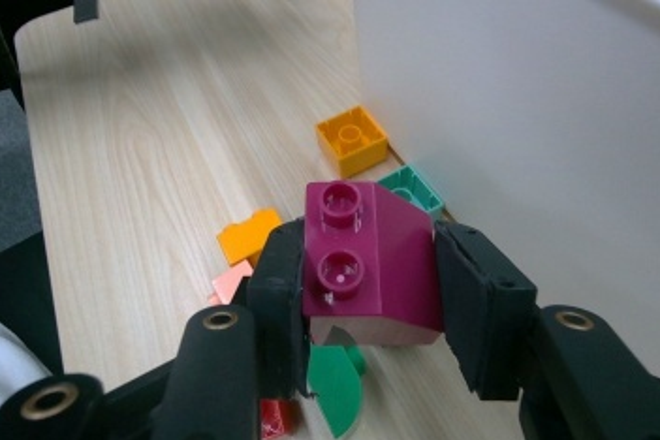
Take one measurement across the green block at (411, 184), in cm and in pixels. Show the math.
True size ≈ 3.4 cm
Edges: (392, 173), (445, 206)
Size in pixels = √((445 - 392)² + (206 - 173)²) = 62 px
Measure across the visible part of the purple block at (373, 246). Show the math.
True size ≈ 3.5 cm
Edges: (373, 183), (373, 343)
Size in pixels = 343 - 183 = 160 px
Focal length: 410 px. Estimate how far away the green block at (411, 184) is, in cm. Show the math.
Depth = focal length × true size / size in pixels = 410 × 3.4 / 62 = 22.5 cm
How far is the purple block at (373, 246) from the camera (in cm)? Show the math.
Depth = focal length × true size / size in pixels = 410 × 3.5 / 160 = 9.0 cm
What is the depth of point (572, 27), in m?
0.097
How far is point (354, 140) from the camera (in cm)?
23.6
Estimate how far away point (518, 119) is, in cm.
13.1
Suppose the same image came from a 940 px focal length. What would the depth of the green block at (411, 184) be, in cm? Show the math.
Depth = focal length × true size / size in pixels = 940 × 3.4 / 62 = 51.5 cm
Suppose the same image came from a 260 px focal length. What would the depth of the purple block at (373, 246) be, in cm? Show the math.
Depth = focal length × true size / size in pixels = 260 × 3.5 / 160 = 5.7 cm
